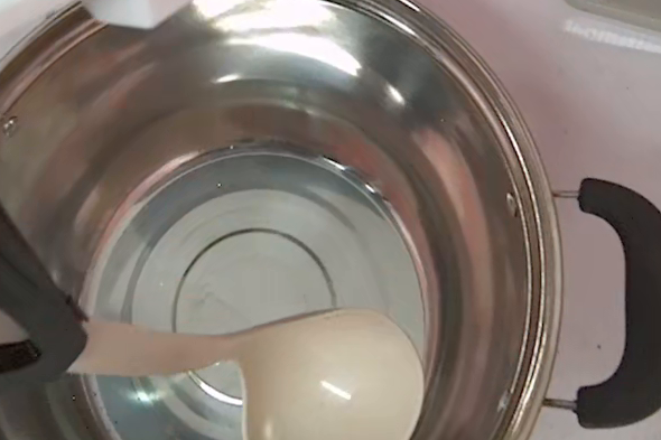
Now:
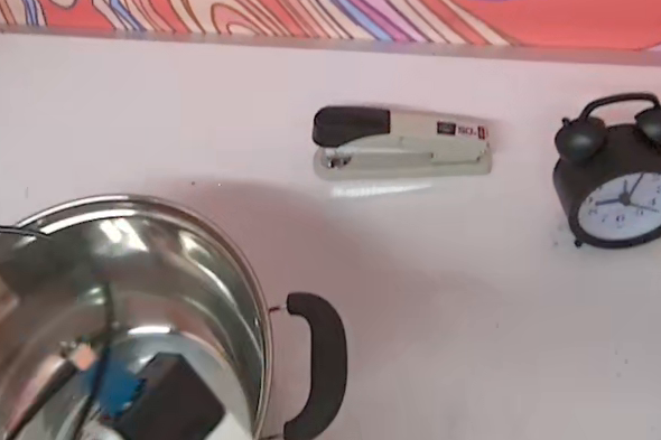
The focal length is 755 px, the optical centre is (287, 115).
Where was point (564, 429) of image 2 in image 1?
out of view
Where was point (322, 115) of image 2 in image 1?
out of view
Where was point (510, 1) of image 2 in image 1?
out of view
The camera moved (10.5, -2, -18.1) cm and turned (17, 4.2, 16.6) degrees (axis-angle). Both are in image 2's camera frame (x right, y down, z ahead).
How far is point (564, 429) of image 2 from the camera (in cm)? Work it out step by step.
Match in image 1: out of view, so can't triangulate
Depth by eye ≈ 50.0 cm
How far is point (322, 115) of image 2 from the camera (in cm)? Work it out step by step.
Match in image 1: out of view, so can't triangulate
Depth by eye ≈ 64.4 cm
